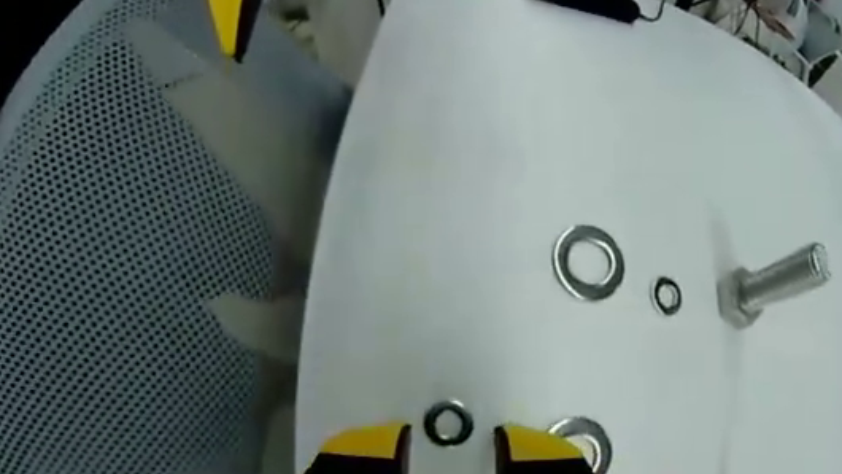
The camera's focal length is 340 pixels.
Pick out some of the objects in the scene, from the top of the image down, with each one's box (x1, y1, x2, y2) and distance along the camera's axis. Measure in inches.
1. metal washer: [553, 226, 624, 301]; 5.4 in
2. metal washer: [651, 277, 682, 317]; 5.4 in
3. metal washer: [423, 399, 473, 447]; 5.0 in

